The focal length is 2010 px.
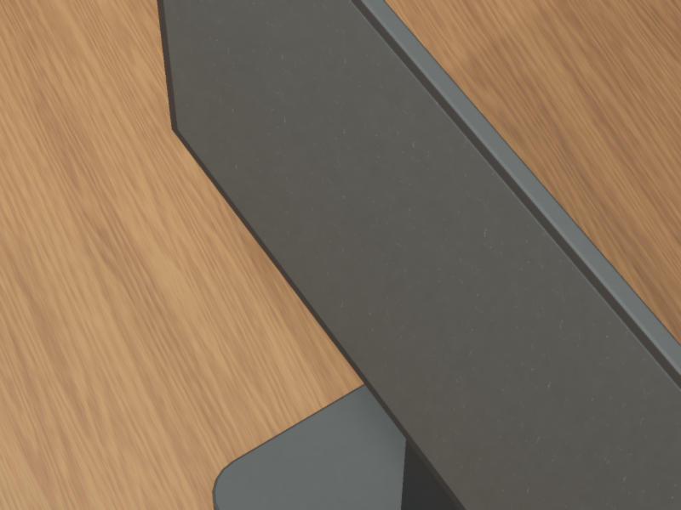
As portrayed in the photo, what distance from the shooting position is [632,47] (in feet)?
4.493

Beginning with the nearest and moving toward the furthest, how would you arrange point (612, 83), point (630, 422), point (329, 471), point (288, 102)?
point (630, 422), point (288, 102), point (329, 471), point (612, 83)

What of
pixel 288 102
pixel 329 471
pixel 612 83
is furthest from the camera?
pixel 612 83

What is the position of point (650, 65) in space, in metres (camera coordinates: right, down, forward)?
(0.210, -0.128, 1.361)

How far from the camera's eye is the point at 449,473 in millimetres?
1024

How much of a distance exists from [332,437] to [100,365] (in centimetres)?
15.3

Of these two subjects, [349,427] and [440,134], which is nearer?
[440,134]

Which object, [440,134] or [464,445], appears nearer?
[440,134]

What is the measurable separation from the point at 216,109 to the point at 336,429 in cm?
23.7

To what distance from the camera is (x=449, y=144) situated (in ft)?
2.654

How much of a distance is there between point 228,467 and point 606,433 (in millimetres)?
419

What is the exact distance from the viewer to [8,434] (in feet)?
3.978

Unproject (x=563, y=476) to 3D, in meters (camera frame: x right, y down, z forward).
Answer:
(0.098, 0.097, 0.882)

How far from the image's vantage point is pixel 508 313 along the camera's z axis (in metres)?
0.843

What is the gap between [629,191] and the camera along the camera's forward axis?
51.47 inches

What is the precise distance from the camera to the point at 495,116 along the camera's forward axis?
133.9 cm

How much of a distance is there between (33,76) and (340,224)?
439mm

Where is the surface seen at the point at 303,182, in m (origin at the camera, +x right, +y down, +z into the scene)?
(-0.018, -0.036, 0.998)

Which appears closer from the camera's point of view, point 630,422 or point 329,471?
point 630,422

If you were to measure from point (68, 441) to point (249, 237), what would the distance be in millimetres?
180

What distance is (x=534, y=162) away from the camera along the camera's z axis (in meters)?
1.319

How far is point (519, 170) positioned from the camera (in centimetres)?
77.2

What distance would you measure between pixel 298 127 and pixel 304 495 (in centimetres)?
29.8
